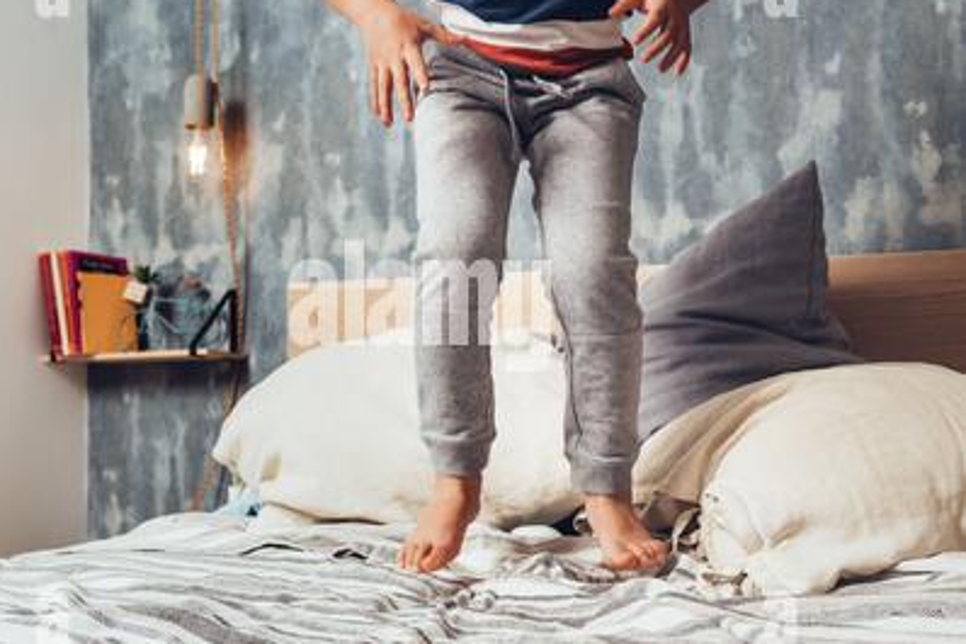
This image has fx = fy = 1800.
(1) Find how much deeper the white pillow seen at <379, 445> is than the gray sweatpant seen at <571, 236> in this image.
Solution: 0.46 m
(2) Which is closest to the camera between the gray pillow seen at <741, 304> and the spot at <758, 57>?
Solution: the gray pillow seen at <741, 304>
(3) How far is the red book seen at <49, 307> from where the picture was taken?
Solution: 3.78 m
(4) Tell me the distance from the viewpoint to the spot at <243, 227>.
Solution: 3.75 m
(5) How far away from the viewer does the spot at <843, 127> sit?
Solution: 3.18 m
(6) Give me the range from the camera to the spot at <71, 346>.
Solution: 3.73 m
